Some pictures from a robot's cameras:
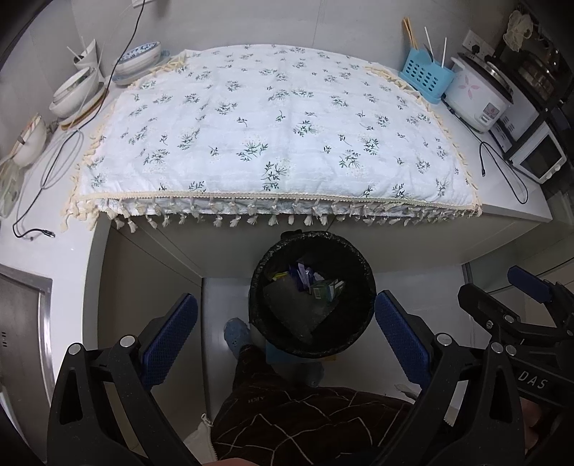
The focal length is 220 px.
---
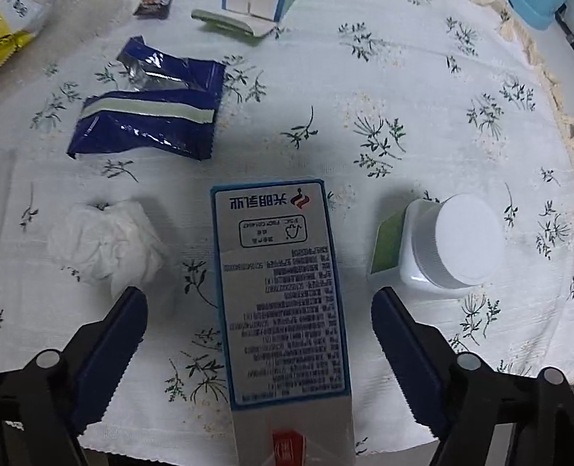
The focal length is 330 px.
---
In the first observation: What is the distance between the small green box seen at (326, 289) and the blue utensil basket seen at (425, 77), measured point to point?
72.1cm
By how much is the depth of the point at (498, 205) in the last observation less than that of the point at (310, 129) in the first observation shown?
15.1cm
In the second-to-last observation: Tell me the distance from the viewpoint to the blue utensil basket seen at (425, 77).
43.7cm
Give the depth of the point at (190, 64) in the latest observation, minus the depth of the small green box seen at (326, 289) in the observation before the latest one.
-41.3cm
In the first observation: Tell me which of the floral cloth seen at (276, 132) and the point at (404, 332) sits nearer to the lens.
The point at (404, 332)
